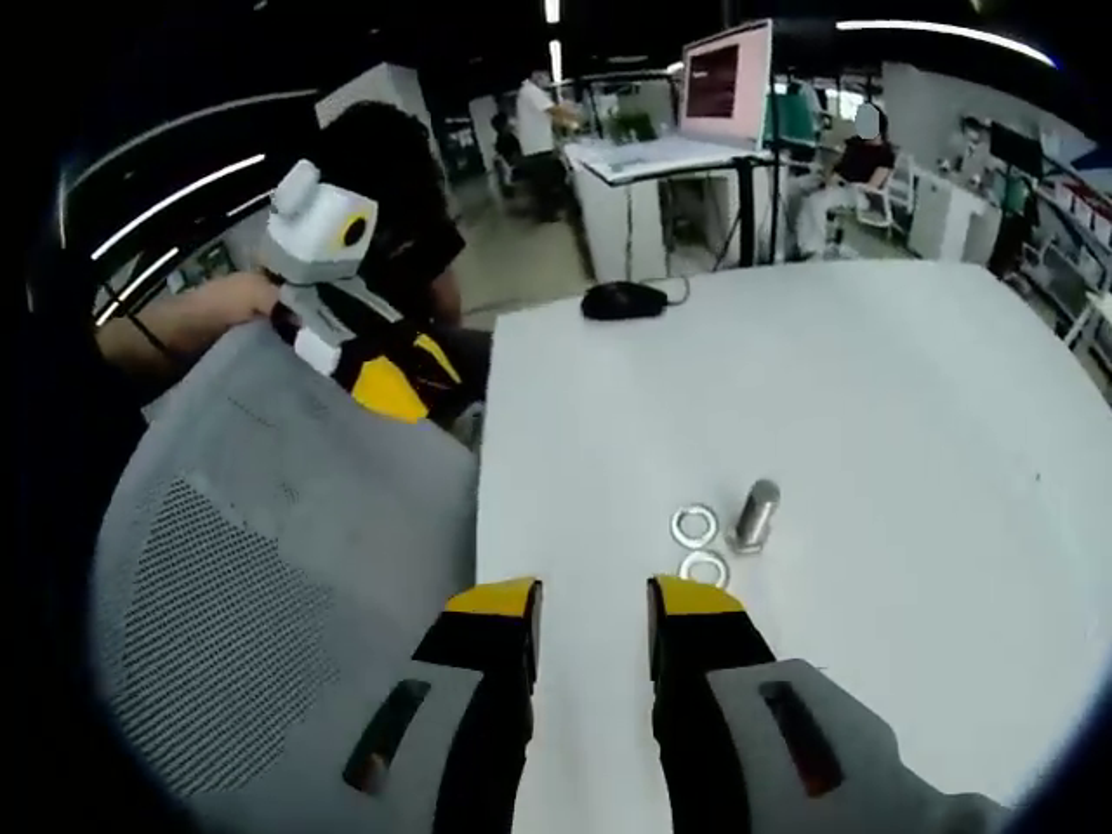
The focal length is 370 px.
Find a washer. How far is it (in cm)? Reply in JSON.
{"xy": [697, 511], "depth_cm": 25.9}
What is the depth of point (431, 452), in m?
0.304
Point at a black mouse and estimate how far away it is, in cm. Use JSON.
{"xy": [622, 299], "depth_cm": 44.1}
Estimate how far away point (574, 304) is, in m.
0.503
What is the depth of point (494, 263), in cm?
292.5
